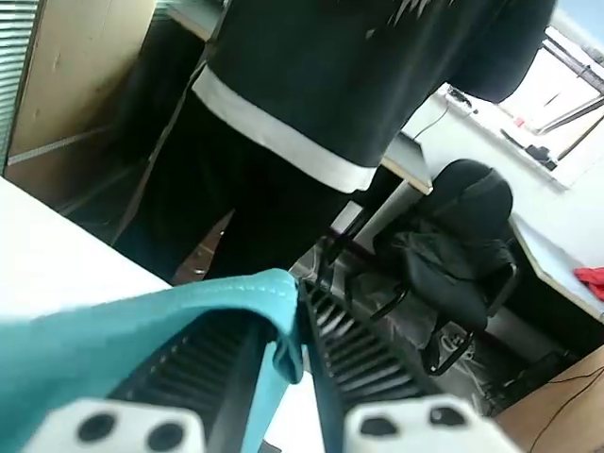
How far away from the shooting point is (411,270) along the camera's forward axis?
1.604 m

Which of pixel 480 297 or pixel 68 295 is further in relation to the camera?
pixel 480 297

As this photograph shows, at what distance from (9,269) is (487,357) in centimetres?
216.2

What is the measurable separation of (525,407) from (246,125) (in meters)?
1.573

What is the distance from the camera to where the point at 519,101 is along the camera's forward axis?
1.844 metres

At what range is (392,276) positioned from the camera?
1.931 meters

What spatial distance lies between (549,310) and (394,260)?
2.574 ft

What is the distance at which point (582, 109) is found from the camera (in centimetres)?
180.1

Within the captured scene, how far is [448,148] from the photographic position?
76.48 inches

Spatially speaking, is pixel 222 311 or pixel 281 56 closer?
pixel 222 311

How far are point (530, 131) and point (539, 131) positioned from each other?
3.5 centimetres

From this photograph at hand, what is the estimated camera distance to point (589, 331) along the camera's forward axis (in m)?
1.895

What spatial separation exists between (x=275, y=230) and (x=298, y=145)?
7.83 inches

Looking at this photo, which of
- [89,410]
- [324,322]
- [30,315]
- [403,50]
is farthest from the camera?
[403,50]

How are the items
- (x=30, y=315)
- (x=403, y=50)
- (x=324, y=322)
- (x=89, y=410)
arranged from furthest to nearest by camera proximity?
(x=403, y=50), (x=30, y=315), (x=324, y=322), (x=89, y=410)

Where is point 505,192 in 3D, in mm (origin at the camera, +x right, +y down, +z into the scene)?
(783, -137, 1732)

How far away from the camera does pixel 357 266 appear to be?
2.114m

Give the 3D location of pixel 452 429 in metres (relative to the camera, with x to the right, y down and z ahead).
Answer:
(0.023, 0.034, 0.071)

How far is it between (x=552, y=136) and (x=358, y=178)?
1.545 metres

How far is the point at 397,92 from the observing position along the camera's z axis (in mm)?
630

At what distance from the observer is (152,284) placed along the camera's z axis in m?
0.505

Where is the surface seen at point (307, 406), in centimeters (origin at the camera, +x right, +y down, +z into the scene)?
(-0.6, 20.7, 49.3)

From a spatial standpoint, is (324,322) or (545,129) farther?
(545,129)
